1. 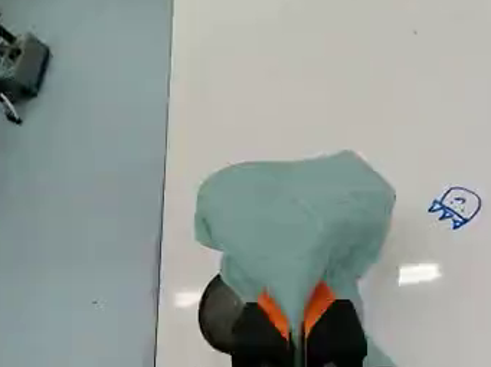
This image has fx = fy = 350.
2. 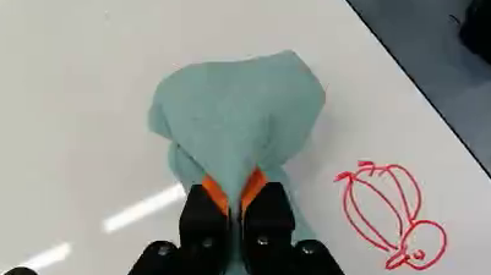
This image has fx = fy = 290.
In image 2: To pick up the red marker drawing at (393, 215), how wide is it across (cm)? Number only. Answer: 6.4
